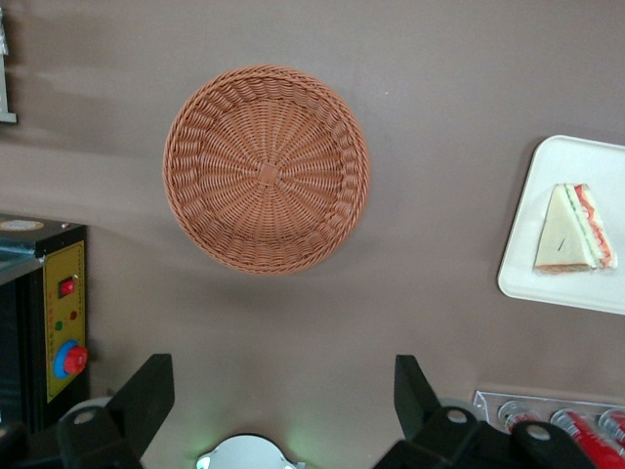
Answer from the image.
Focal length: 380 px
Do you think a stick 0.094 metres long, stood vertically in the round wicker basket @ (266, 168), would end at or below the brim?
No
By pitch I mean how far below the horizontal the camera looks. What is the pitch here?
77 deg
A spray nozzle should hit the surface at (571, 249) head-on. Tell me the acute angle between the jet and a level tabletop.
2 deg
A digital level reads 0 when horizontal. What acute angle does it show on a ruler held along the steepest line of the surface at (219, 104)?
55 deg
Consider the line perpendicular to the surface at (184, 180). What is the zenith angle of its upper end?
54 deg
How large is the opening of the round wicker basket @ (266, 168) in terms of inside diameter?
0.274 metres
